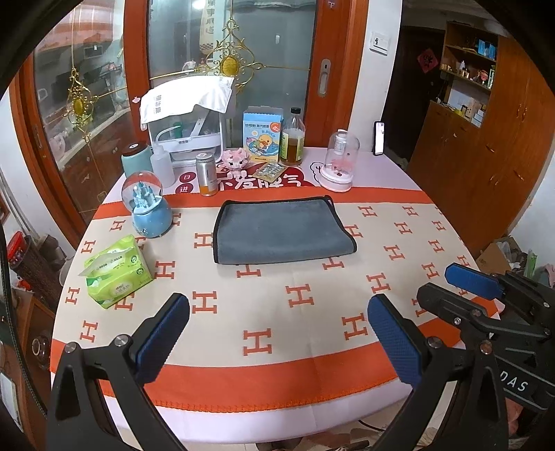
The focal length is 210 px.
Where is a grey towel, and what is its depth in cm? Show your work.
Pixel: (281, 231)
Edge pixels: (212, 234), (344, 227)
Size in the image = √((344 − 212)² + (234 − 227)²) = 132 px
Physical size ≈ 29.8 cm
Depth = focal length × physical size ÷ size in the image = 210 × 29.8 ÷ 132 = 47.4 cm
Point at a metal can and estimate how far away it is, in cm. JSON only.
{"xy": [207, 173], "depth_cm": 51.6}
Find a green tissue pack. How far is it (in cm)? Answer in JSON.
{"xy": [116, 272], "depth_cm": 30.7}
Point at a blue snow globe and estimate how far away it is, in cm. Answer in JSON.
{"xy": [149, 208], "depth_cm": 40.4}
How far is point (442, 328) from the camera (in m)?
0.326
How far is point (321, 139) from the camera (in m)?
0.840
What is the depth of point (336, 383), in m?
0.270
